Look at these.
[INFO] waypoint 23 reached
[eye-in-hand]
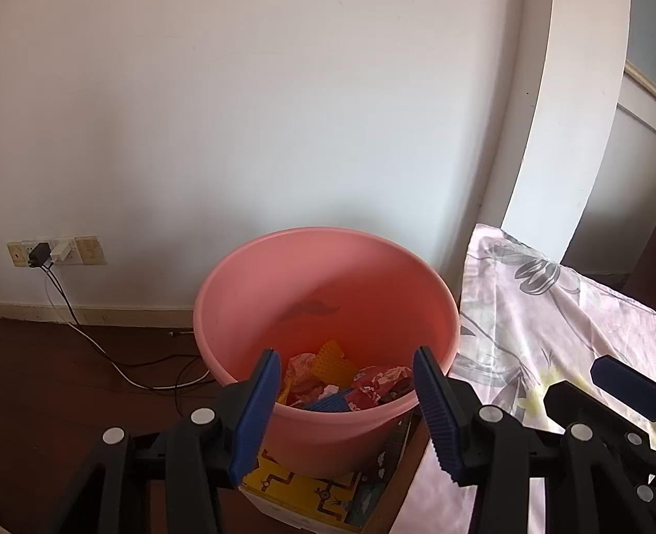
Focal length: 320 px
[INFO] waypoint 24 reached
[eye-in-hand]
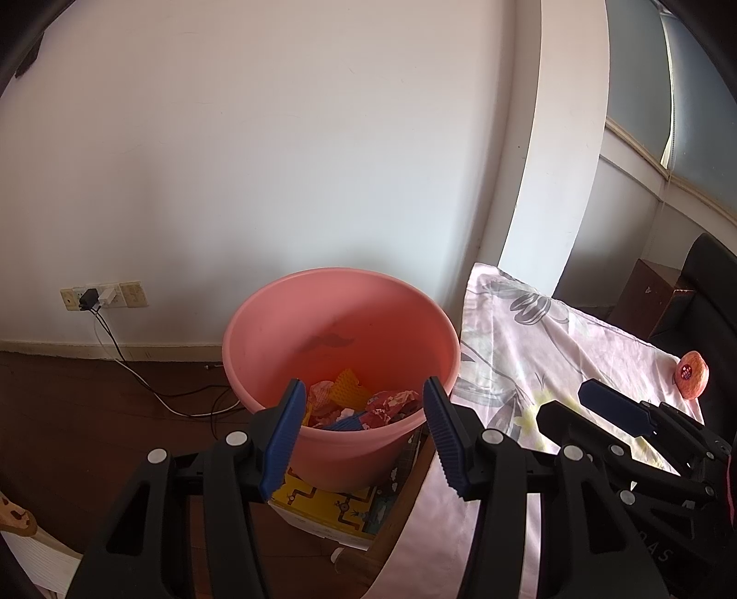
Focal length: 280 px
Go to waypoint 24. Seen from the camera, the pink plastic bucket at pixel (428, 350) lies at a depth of thirty-one centimetres.
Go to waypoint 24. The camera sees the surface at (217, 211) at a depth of fifty-eight centimetres.
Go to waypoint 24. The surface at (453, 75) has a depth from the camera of forty-five centimetres.
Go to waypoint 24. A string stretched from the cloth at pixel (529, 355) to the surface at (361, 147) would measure fifty-three centimetres.
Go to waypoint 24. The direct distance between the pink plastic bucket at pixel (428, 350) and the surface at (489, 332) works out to eight centimetres.
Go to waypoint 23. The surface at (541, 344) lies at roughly twenty-seven centimetres from the camera.
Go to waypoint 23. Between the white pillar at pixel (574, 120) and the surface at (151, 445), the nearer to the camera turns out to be the surface at (151, 445).
